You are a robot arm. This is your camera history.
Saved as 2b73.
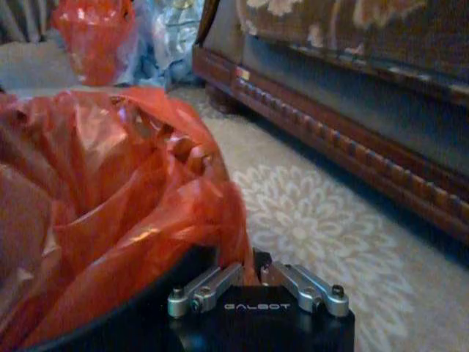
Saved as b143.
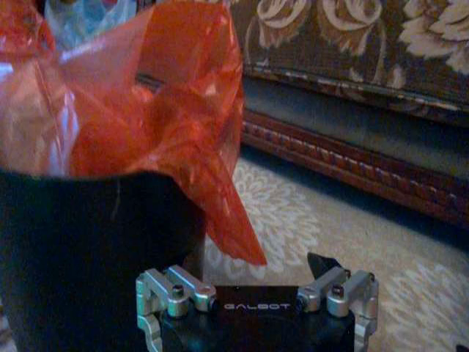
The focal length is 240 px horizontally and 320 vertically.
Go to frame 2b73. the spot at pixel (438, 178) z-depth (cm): 44.9
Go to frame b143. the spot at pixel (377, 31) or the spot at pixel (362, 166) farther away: spot at pixel (362, 166)
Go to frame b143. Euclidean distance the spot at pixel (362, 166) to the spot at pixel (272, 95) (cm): 30.0
